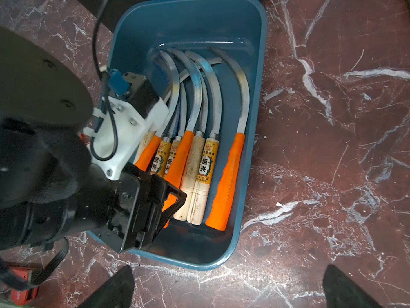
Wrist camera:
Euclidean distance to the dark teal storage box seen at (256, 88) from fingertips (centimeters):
21
